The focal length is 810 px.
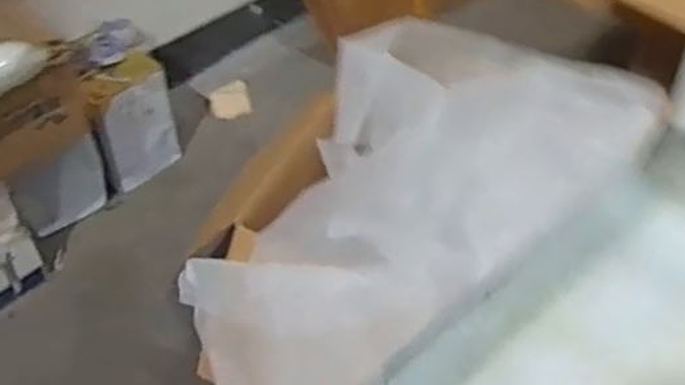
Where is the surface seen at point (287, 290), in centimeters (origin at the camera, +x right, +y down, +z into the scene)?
(-8.2, 14.4, 120.2)

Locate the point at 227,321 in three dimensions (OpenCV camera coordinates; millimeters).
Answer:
(-175, 194, 1240)

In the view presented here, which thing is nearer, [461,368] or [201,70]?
[461,368]

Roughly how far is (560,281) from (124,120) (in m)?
1.264

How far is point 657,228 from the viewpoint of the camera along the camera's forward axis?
0.616 m

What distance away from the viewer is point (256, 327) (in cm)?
120.1

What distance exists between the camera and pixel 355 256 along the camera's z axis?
1.205m

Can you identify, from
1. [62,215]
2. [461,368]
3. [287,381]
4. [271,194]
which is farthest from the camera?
[62,215]

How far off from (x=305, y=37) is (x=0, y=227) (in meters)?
0.986

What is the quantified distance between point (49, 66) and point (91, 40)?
0.370 meters

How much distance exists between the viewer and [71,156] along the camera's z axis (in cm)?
161.6

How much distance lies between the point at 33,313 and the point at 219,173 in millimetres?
503

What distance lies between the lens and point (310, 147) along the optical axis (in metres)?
1.503

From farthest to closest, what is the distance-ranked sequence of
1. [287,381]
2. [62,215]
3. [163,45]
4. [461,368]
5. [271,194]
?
[163,45], [62,215], [271,194], [287,381], [461,368]

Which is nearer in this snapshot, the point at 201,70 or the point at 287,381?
the point at 287,381

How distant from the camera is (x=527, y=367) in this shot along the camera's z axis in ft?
1.775

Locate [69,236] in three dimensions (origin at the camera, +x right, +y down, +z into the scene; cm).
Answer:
(-56.9, 9.1, 168.6)

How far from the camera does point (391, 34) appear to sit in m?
1.482

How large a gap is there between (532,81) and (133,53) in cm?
88.8

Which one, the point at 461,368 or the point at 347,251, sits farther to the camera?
the point at 347,251

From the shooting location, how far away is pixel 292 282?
3.947ft

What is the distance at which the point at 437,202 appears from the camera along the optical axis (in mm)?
1228

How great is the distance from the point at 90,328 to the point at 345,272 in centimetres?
56.0
